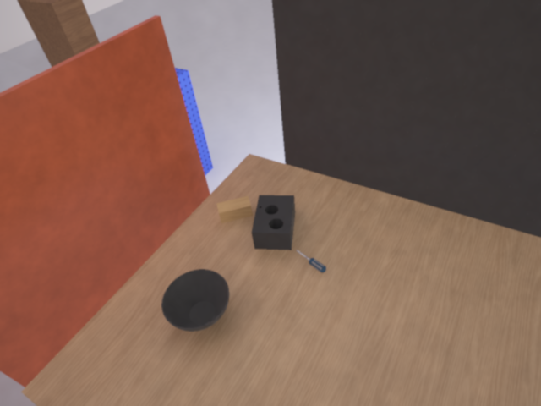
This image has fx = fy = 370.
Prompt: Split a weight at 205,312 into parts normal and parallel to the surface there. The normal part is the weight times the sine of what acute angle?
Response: approx. 90 deg

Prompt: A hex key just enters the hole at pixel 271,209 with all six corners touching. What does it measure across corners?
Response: approx. 3.5 centimetres

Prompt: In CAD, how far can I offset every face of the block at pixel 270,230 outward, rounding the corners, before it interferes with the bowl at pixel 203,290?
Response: approx. 13.9 centimetres

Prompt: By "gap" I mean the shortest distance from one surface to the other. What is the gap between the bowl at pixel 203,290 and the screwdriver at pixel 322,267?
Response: approx. 20.6 centimetres

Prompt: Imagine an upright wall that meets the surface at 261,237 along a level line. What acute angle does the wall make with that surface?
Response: approx. 1 deg

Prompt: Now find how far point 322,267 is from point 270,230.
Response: approx. 15.5 centimetres

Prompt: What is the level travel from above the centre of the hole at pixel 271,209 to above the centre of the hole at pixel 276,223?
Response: approx. 5.2 centimetres

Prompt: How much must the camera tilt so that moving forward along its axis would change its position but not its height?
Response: approx. 44 deg

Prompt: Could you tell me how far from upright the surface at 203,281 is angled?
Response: approx. 31 deg

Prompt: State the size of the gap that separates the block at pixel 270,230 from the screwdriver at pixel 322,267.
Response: approx. 1.6 centimetres

